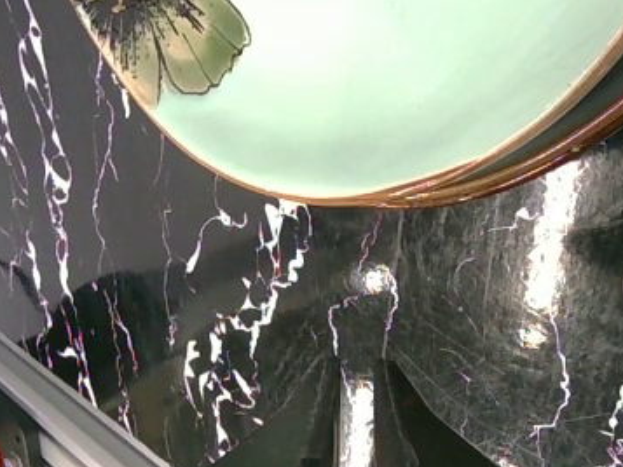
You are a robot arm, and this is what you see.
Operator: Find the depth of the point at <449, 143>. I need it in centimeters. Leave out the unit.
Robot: 13.2
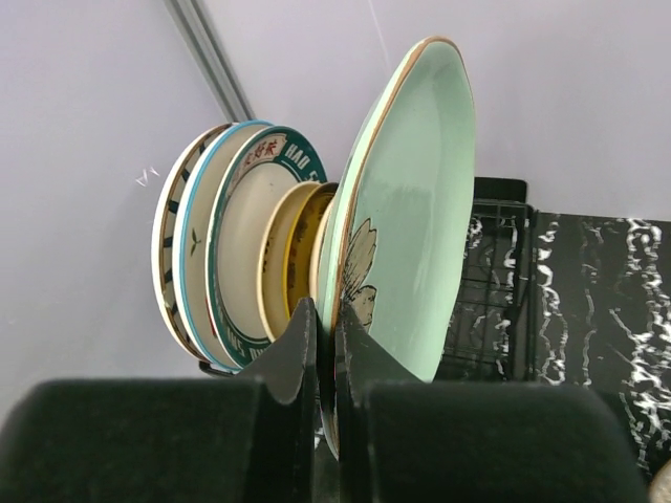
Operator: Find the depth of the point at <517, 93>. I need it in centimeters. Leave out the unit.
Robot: 48.0
